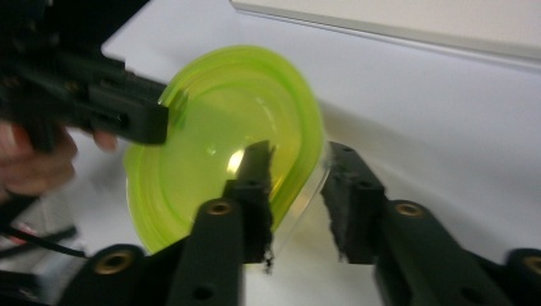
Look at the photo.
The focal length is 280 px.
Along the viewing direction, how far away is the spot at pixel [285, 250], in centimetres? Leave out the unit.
15.6
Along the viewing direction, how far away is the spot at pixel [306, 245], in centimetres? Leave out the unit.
15.2
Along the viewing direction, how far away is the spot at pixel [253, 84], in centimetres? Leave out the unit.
13.4
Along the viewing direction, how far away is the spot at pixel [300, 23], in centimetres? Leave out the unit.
25.2
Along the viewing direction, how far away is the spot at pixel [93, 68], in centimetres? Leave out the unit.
17.3
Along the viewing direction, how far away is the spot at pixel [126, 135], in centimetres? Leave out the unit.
13.7
